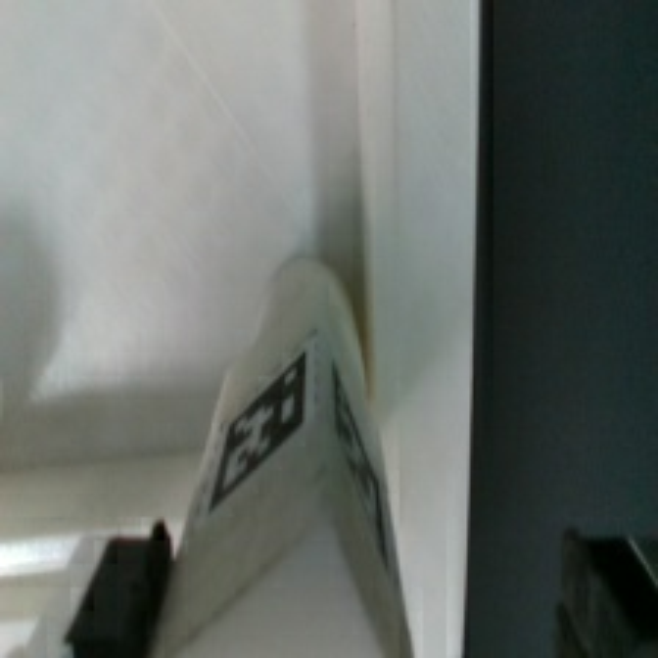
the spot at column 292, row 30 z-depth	5.3 inches
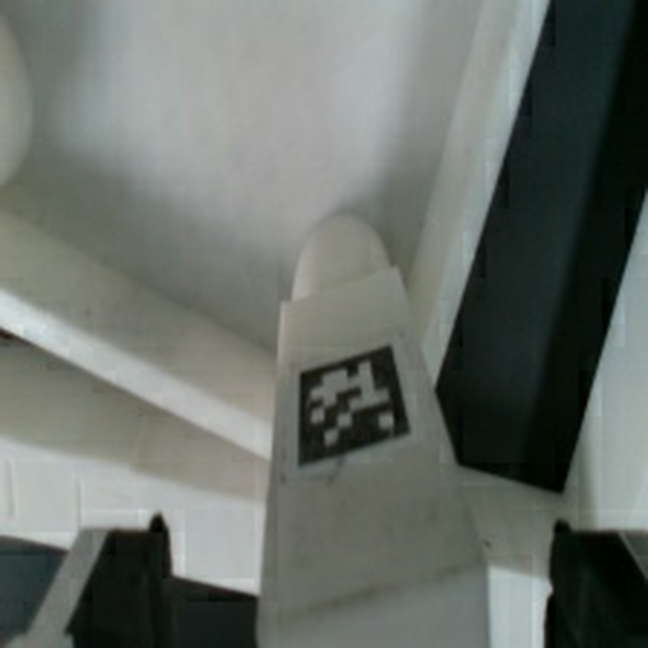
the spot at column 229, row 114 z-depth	5.3 inches
